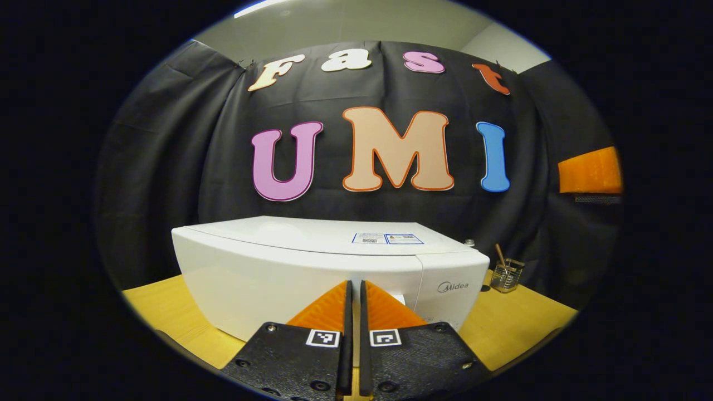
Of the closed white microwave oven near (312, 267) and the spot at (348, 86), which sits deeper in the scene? the spot at (348, 86)
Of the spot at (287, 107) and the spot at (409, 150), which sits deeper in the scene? the spot at (287, 107)
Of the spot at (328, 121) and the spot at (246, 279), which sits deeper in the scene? the spot at (328, 121)
